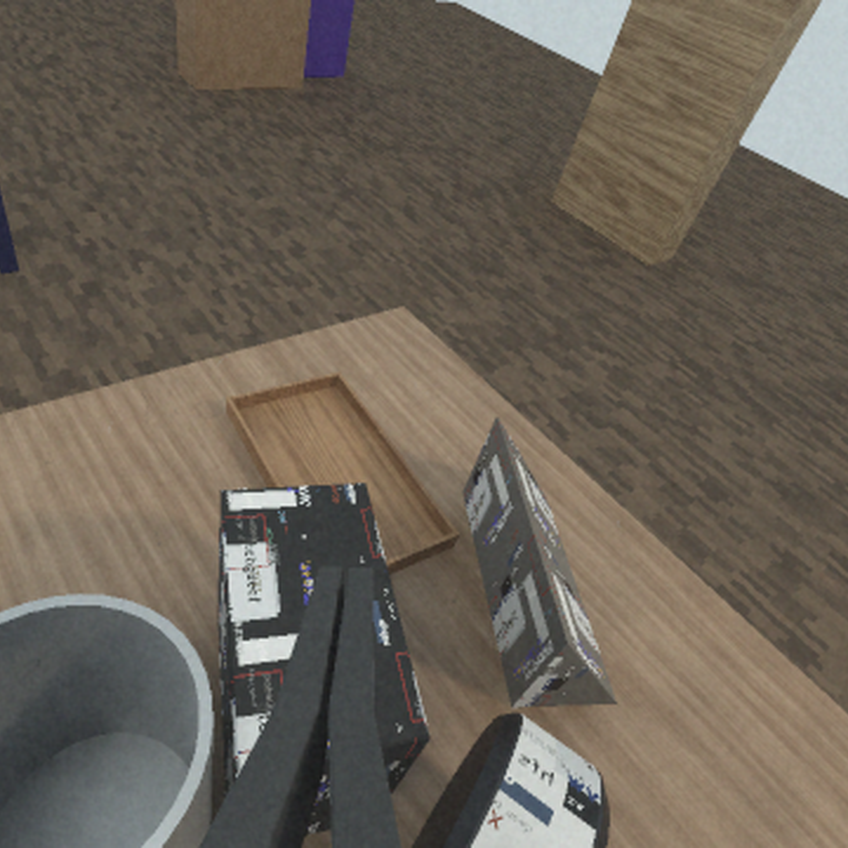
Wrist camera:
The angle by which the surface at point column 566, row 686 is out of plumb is 0 deg.
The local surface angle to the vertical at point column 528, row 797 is 79 deg.
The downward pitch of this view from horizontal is 42 deg.
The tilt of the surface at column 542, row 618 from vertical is 0 deg.
